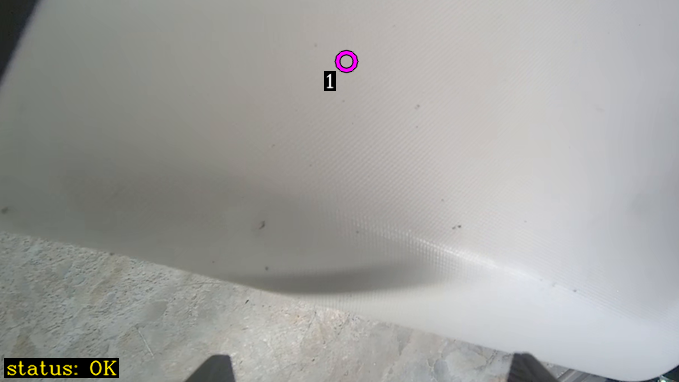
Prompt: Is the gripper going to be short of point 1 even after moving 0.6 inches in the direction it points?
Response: yes

